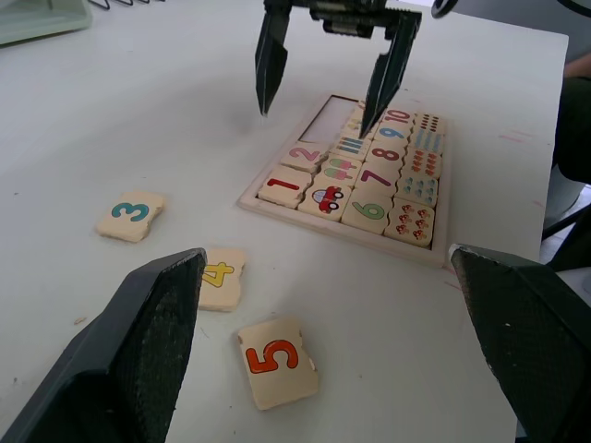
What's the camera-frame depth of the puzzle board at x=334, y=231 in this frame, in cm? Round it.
22 centimeters
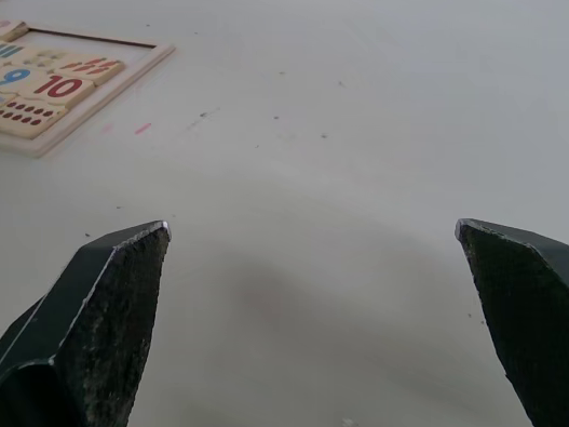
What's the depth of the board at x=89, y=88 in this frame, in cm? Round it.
24 centimeters
